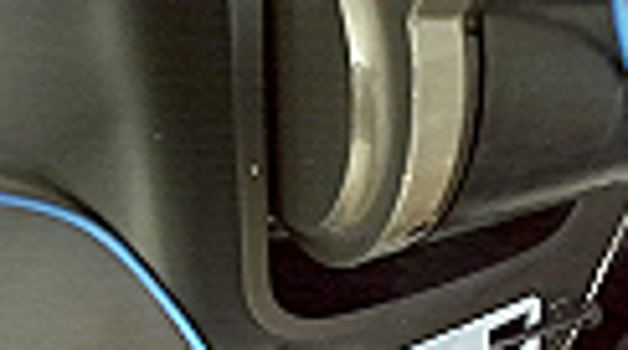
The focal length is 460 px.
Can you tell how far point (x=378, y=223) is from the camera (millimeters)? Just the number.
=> 132
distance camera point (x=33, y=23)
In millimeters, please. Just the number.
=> 155
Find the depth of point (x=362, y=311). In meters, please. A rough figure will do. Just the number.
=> 0.21
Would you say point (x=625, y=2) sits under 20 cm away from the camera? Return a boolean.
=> True
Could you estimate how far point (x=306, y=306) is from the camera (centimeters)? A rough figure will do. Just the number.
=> 20
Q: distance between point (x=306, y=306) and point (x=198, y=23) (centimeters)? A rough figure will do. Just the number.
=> 12
